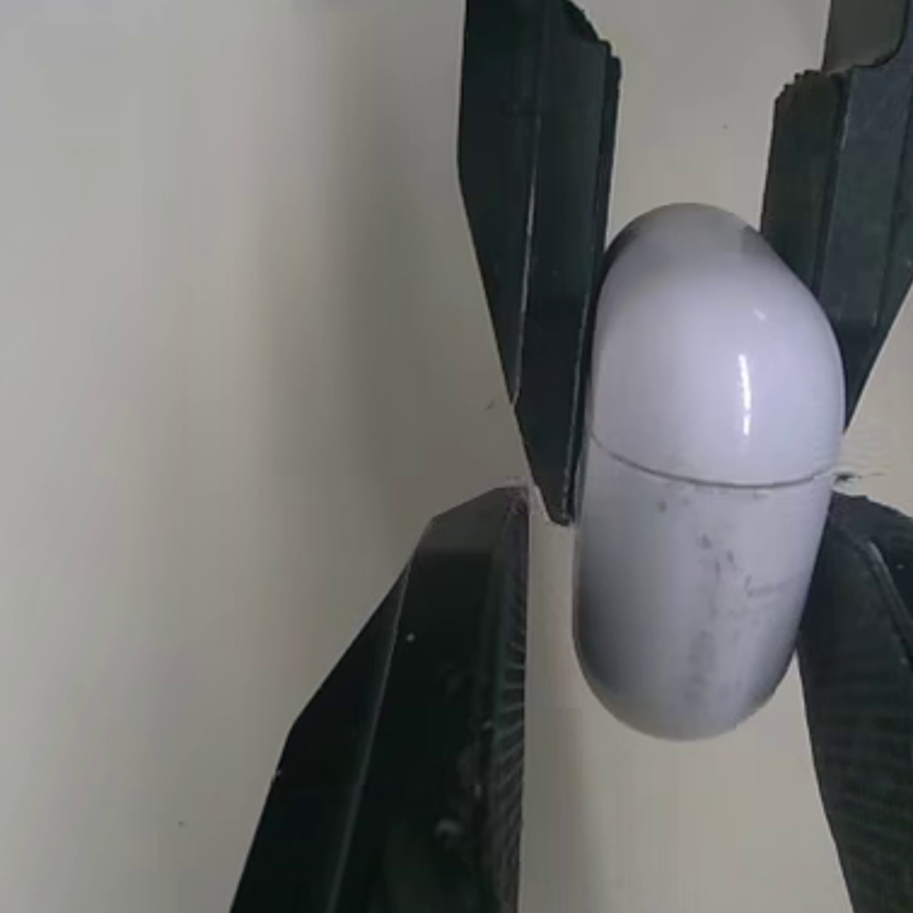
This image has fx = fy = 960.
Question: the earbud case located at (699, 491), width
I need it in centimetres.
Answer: 2.0 centimetres

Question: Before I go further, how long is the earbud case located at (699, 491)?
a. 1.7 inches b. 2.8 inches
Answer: a. 1.7 inches

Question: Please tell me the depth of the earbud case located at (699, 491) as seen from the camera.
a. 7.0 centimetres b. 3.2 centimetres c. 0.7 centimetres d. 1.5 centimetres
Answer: a. 7.0 centimetres

